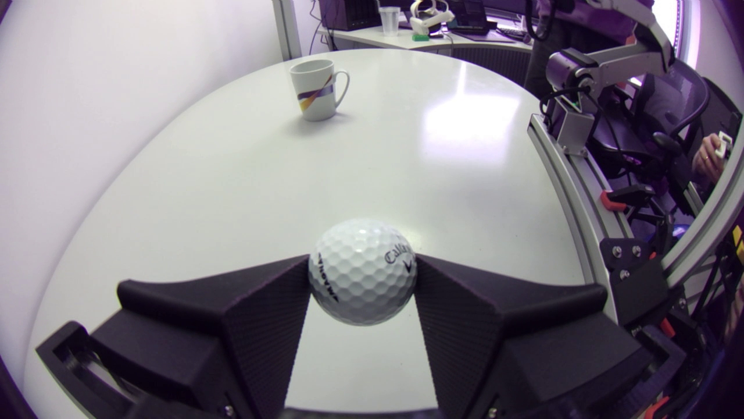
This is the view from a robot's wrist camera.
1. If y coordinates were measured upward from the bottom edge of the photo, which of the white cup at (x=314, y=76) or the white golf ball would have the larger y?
The white cup.
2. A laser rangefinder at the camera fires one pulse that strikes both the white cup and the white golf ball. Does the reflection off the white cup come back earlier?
No.
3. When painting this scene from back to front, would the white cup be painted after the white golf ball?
No.
